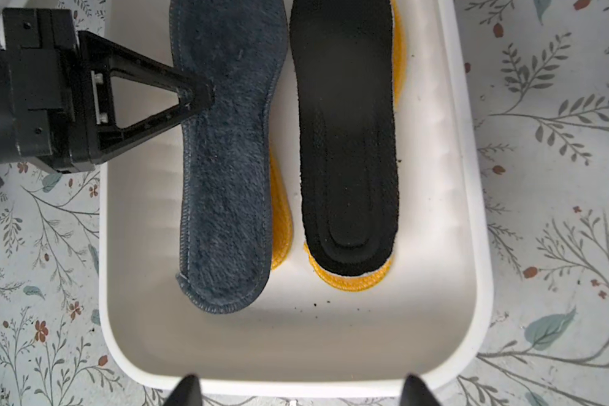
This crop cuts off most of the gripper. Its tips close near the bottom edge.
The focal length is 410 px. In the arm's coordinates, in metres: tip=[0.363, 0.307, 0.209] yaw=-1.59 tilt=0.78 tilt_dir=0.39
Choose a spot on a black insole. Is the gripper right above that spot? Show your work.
Black insole: pixel (341, 16)
Going straight down, the gripper lands at: (413, 321)
Offset right in the picture ≈ -0.037 m
Offset up in the picture ≈ 0.195 m
Picture right, in the arm's axes = (cos(yaw), sin(yaw)) = (cos(-1.59), sin(-1.59)) = (-0.019, -1.000)
Picture up, in the arm's axes = (-sin(yaw), cos(yaw)) = (1.000, -0.019)
Move = offset right · picture right + offset up · picture up = -0.037 · (-0.019, -1.000) + 0.195 · (1.000, -0.019) = (0.196, 0.033) m
Goal = tip + move = (0.363, 0.307) + (0.196, 0.033) = (0.559, 0.340) m
Length of the move = √(0.196² + 0.033²) = 0.199 m
Lined up (within 0.02 m)? 0.199 ≥ 0.02, so no
